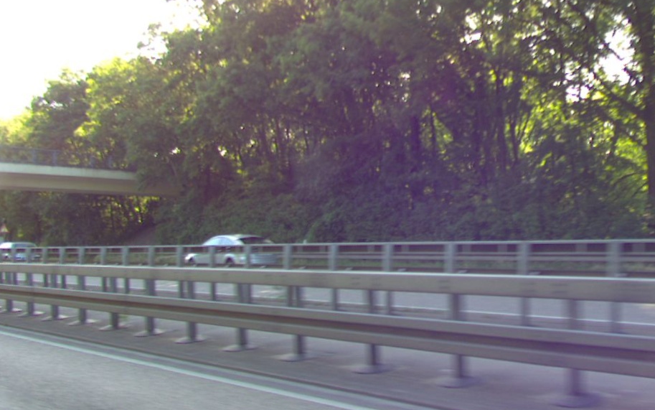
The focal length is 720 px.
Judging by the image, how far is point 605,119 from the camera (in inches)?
1012

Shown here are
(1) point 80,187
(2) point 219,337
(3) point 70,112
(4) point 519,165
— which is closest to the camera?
(2) point 219,337

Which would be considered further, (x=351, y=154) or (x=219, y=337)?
(x=351, y=154)

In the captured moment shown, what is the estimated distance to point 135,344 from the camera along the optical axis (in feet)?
37.4

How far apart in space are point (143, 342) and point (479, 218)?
19.8m

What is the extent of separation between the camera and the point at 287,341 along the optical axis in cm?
1031

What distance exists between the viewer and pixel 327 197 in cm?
3631

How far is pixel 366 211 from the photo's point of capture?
3359cm

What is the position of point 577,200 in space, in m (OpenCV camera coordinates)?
(9.86, -0.20, 27.20)

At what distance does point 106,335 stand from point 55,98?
48958mm

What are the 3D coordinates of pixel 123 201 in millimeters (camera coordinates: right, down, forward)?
(-15987, -185, 61102)

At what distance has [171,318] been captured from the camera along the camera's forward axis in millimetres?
10596

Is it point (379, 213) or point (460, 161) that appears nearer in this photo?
point (460, 161)

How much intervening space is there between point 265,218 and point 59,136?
23067 mm

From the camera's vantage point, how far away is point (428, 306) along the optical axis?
13049 millimetres

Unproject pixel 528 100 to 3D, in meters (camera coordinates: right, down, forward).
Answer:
(8.06, -4.12, 27.98)

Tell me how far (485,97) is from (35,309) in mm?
22606

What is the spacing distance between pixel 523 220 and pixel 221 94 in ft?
48.3

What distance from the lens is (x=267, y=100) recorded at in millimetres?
34593

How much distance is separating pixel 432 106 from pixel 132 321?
2203cm

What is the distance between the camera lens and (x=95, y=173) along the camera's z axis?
51.8 meters

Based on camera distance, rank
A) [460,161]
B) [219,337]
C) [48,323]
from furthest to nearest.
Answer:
[460,161] > [48,323] > [219,337]

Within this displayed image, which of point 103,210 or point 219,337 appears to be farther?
point 103,210
